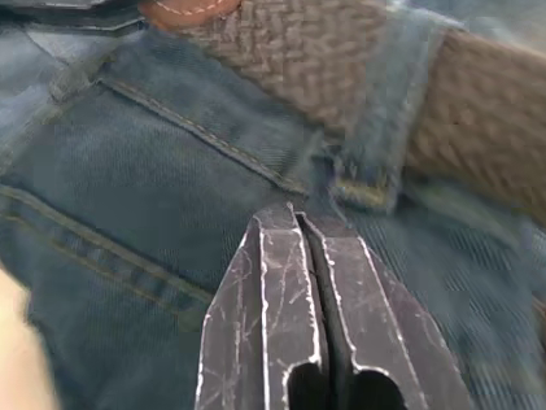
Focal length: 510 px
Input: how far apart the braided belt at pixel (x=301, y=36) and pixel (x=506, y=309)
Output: 7.8 centimetres.
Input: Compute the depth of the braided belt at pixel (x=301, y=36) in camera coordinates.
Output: 12.0 centimetres.
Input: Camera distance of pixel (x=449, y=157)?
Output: 10.7 centimetres.
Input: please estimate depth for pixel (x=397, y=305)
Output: 6.9 centimetres.
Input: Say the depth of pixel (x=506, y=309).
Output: 11.7 centimetres.
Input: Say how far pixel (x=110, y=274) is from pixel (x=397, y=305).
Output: 10.7 centimetres.
